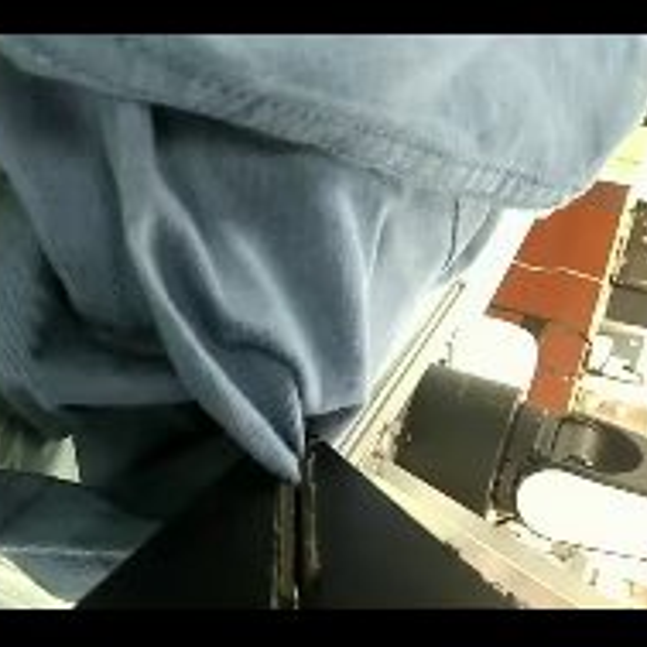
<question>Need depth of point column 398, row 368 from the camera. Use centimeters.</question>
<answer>57.5 centimeters</answer>
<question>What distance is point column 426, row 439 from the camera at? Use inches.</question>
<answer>23.0 inches</answer>
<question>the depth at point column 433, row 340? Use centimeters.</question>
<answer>65.7 centimeters</answer>
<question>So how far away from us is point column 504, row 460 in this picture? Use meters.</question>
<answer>0.576 meters</answer>
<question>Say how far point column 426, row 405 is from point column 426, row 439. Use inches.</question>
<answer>1.0 inches</answer>
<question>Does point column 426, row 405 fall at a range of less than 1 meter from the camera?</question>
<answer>yep</answer>
